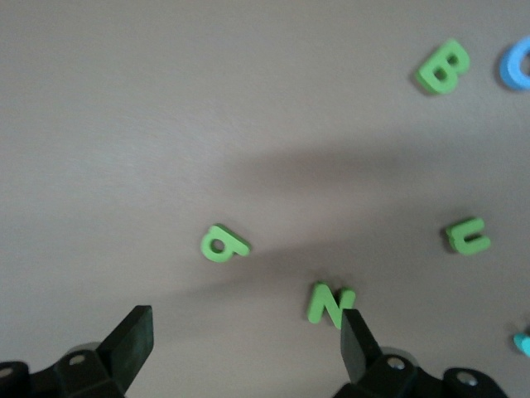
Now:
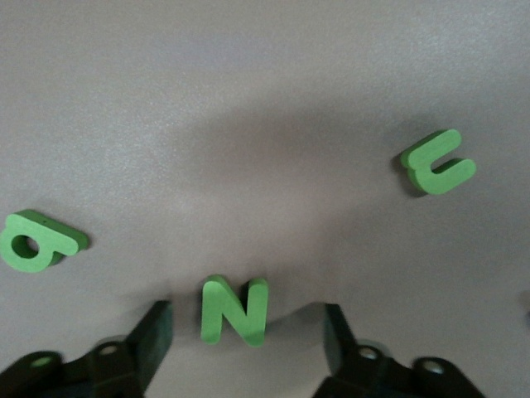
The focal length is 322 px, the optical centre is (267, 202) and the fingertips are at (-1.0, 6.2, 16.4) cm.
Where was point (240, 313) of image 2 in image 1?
[335, 306]
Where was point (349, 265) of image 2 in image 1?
[404, 288]
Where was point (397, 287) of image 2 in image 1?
[431, 307]
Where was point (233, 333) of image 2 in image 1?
[328, 318]
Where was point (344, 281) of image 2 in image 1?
[400, 298]
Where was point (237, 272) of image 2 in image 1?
[336, 281]
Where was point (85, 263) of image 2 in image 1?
[250, 260]
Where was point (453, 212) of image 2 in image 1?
[472, 266]
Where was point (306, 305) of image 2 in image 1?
[375, 309]
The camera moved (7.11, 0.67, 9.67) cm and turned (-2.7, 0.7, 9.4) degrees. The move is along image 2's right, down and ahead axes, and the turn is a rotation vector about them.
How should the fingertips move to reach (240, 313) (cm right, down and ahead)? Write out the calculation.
Match in image 1: (335, 306)
Lens distortion: small
Corrected for the turn = (335, 306) rotated by (2.7, -0.7, -9.4) degrees = (345, 277)
Shift in x = 345 - 240 = 105 px
Pixels from centre = 345 - 267 = 78 px
Depth = (focal length * move right - pixels from centre * move ahead) / shift = (322 * 7.11 - 78 * 9.67) / 105 = (2289.42 - 754.26) / 105 = 1535.16 / 105 = 14.6 cm
Right of the camera = (x - centre x) * depth / focal length = (240 - 267) * 14.6 / 322 = -1.2 cm
Down from the camera = (y - centre y) * depth / focal length = (313 - 202) * 14.6 / 322 = 5.0 cm
Offset = (right, down, depth) - fingertips = (-1.2, 5.0, 14.6) - (-1.0, 6.2, 16.4) = (-0.2, -1.2, -1.8) cm
Would the fingertips close on that exact spot? maybe
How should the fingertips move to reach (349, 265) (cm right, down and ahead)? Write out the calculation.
Match in image 1: (404, 288)
Lens distortion: small
Corrected for the turn = (404, 288) rotated by (2.7, -0.7, -9.4) degrees = (409, 249)
Shift in x = 409 - 349 = 60 px
Pixels from centre = 409 - 267 = 142 px
Depth = (focal length * move right - pixels from centre * move ahead) / shift = (322 * 7.11 - 142 * 9.67) / 60 = (2289.42 - 1373.14) / 60 = 916.28 / 60 = 15.3 cm
Right of the camera = (x - centre x) * depth / focal length = (349 - 267) * 15.3 / 322 = 3.9 cm
Down from the camera = (y - centre y) * depth / focal length = (265 - 202) * 15.3 / 322 = 3.0 cm
Offset = (right, down, depth) - fingertips = (3.9, 3.0, 15.3) - (-1.0, 6.2, 16.4) = (4.9, -3.2, -1.1) cm
Would the fingertips close on that exact spot? no
